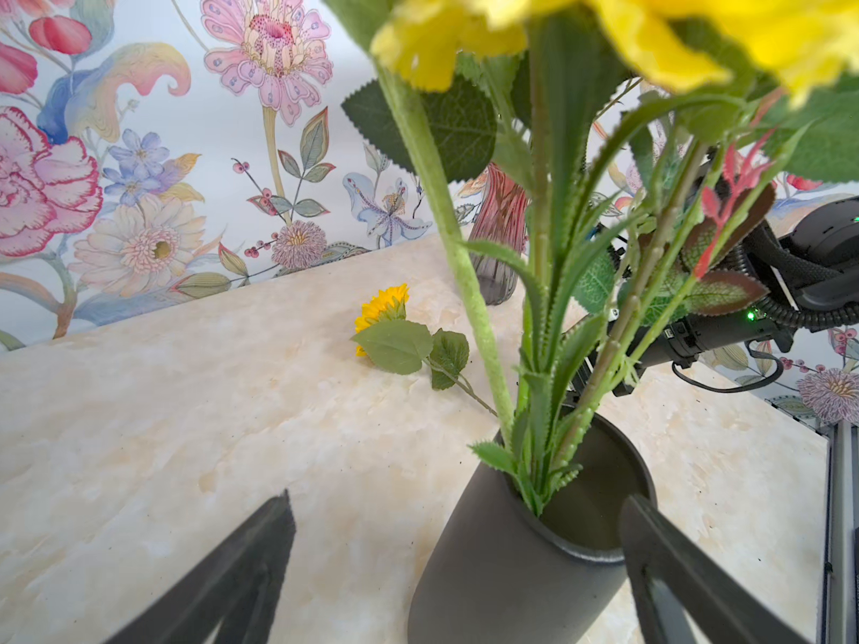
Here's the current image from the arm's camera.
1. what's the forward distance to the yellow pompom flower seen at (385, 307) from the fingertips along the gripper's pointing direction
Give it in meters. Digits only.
0.346
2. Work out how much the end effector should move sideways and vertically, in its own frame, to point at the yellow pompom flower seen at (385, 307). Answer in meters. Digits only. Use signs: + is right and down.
(-0.090, 0.110)
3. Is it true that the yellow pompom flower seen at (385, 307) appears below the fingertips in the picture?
no
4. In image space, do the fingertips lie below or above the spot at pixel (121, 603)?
above
